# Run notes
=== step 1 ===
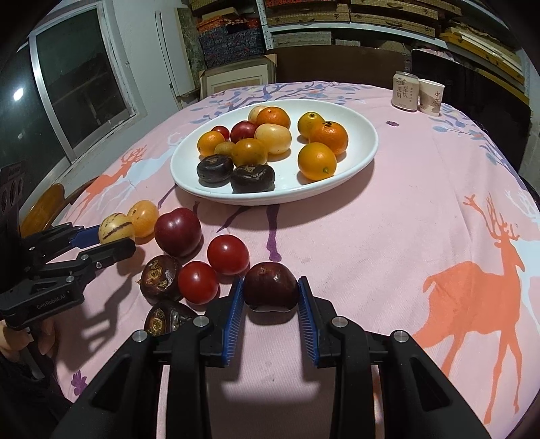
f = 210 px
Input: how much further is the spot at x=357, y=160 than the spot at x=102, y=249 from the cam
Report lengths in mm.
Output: approximately 69mm
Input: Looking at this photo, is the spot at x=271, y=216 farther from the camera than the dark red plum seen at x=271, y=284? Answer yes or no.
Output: yes
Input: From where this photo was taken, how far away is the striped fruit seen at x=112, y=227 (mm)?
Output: approximately 141mm
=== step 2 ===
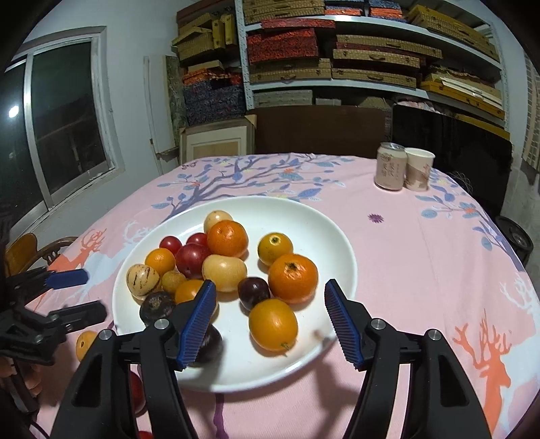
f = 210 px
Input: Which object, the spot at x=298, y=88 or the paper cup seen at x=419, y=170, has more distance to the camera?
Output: the spot at x=298, y=88
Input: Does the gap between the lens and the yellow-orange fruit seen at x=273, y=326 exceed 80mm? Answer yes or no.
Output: yes
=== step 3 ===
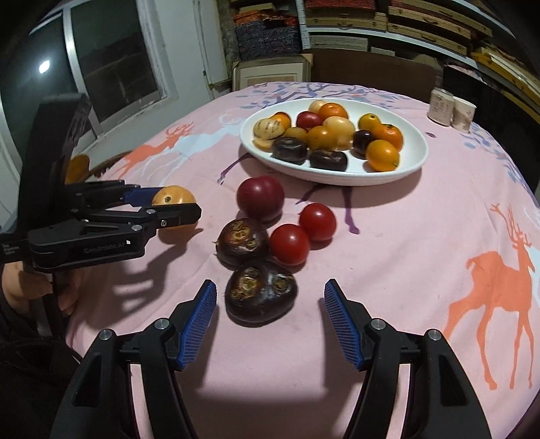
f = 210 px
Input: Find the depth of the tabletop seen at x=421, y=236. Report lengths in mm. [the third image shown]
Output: approximately 151mm
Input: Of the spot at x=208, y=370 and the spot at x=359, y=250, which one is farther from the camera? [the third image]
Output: the spot at x=359, y=250
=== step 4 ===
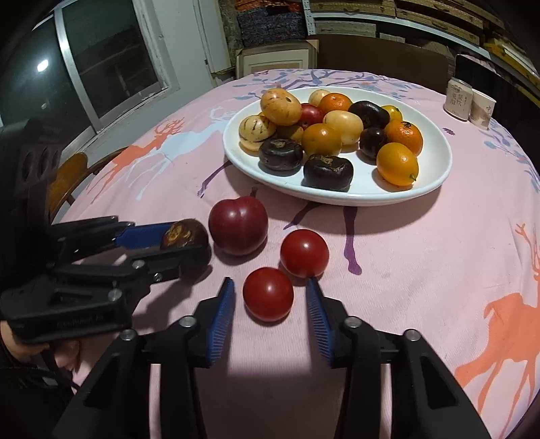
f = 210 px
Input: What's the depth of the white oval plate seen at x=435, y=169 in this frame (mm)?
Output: approximately 141mm
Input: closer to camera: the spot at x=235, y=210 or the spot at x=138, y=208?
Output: the spot at x=235, y=210
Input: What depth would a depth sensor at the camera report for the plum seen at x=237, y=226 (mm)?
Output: approximately 127mm
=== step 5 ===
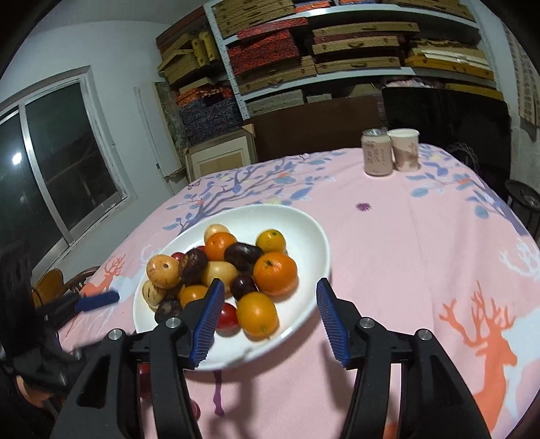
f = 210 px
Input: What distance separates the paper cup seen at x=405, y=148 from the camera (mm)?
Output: approximately 335mm
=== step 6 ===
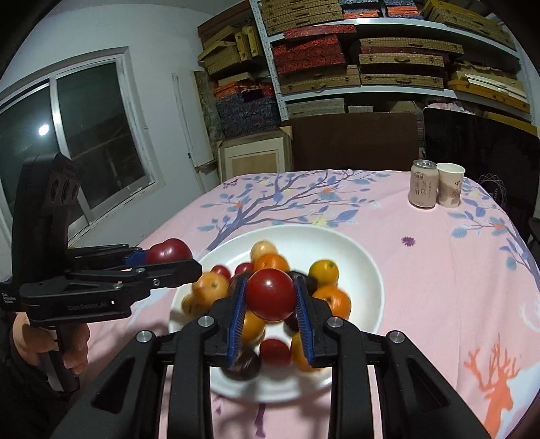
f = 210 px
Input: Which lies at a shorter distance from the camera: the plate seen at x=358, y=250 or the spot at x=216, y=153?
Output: the plate seen at x=358, y=250
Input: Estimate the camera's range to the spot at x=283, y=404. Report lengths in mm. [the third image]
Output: approximately 88mm
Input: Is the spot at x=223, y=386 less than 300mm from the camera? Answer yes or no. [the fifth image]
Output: yes
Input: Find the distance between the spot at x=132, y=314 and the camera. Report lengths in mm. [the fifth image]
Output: approximately 243mm
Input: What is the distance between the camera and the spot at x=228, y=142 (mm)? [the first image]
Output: approximately 234mm
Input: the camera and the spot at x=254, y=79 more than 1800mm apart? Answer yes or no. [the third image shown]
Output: no
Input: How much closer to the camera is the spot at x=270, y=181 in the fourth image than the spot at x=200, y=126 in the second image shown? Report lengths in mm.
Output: 1206mm
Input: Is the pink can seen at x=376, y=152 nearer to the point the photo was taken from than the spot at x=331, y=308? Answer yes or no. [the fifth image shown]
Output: no
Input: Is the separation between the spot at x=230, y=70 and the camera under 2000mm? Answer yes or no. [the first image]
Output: yes
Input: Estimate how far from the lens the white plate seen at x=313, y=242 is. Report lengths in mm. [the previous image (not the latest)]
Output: approximately 237mm
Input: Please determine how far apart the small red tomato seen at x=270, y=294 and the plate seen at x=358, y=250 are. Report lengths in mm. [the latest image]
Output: approximately 185mm
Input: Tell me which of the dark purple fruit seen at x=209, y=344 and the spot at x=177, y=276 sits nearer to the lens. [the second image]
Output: the dark purple fruit seen at x=209, y=344
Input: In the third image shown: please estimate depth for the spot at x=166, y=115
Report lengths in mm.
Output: approximately 1124mm
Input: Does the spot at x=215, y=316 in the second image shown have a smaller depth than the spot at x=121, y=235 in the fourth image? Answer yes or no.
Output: no
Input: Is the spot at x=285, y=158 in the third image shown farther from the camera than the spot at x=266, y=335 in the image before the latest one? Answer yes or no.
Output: yes
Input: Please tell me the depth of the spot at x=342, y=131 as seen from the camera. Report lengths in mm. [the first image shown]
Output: approximately 195mm
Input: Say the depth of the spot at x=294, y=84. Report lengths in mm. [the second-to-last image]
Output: approximately 1065mm
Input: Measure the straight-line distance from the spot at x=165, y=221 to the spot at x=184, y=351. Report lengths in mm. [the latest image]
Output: approximately 1505mm
